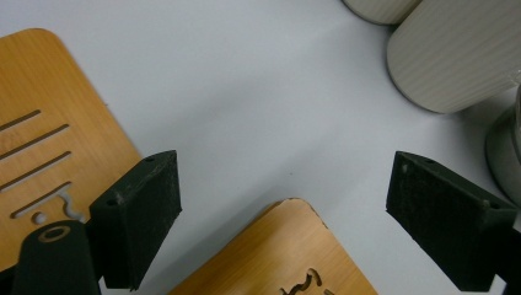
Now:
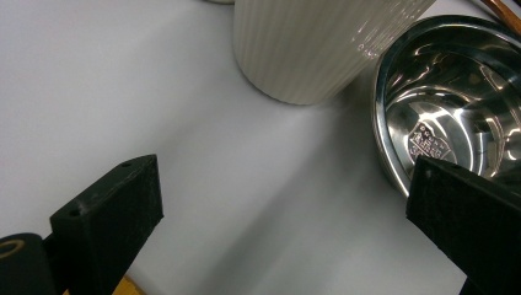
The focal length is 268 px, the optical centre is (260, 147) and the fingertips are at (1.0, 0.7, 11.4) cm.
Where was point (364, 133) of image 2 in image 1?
[477, 145]
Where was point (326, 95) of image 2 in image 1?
[453, 107]
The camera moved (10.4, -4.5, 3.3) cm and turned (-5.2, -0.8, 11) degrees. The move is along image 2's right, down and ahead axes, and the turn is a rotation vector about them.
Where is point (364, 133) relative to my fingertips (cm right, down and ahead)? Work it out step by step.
Match in image 1: (477, 145)
Lens distortion: small
Without the rotation = (477, 145) rotated by (5.2, 0.8, -11) degrees = (479, 78)
Parallax in x = 479 - 364 = 115 px
Pixels from centre = 479 - 260 = 219 px
Depth = (focal length * move right - pixels from centre * move ahead) / parallax = (268 * 10.4 - 219 * 3.3) / 115 = (2787.2 - 722.7) / 115 = 2064.5 / 115 = 18.0 cm
Right of the camera = (x - centre x) * depth / focal length = (364 - 260) * 18.0 / 268 = 7.0 cm
Down from the camera = (y - centre y) * depth / focal length = (133 - 147) * 18.0 / 268 = -0.9 cm
Offset = (right, down, depth) - fingertips = (7.0, -0.9, 18.0) - (1.0, 0.7, 11.4) = (6.0, -1.6, 6.6) cm
Between the fingers? no
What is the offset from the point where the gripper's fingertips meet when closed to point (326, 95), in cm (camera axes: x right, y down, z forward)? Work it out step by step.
Match in image 1: (453, 107)
Lens distortion: small
Without the rotation = (453, 107) rotated by (5.2, 0.8, -11) degrees = (450, 43)
Parallax in x = 450 - 326 = 124 px
Pixels from centre = 450 - 260 = 190 px
Depth = (focal length * move right - pixels from centre * move ahead) / parallax = (268 * 10.4 - 190 * 3.3) / 124 = (2787.2 - 627) / 124 = 2160.2 / 124 = 17.4 cm
Right of the camera = (x - centre x) * depth / focal length = (326 - 260) * 17.4 / 268 = 4.3 cm
Down from the camera = (y - centre y) * depth / focal length = (95 - 147) * 17.4 / 268 = -3.4 cm
Offset = (right, down, depth) - fingertips = (4.3, -3.4, 17.4) - (1.0, 0.7, 11.4) = (3.3, -4.1, 6.0) cm
Between the fingers? no
